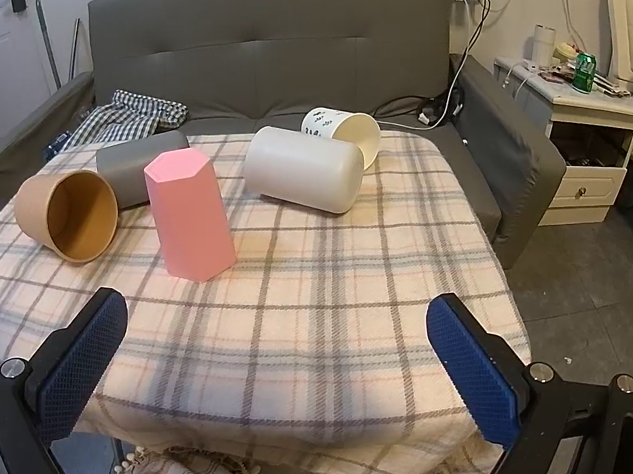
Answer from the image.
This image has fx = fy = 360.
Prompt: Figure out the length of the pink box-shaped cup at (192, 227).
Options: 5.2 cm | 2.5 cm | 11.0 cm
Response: 11.0 cm

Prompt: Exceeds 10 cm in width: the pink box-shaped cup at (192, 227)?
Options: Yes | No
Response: No

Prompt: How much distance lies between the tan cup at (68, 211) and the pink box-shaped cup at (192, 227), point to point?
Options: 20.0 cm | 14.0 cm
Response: 20.0 cm

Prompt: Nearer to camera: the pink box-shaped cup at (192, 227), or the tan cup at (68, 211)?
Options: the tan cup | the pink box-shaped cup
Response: the pink box-shaped cup

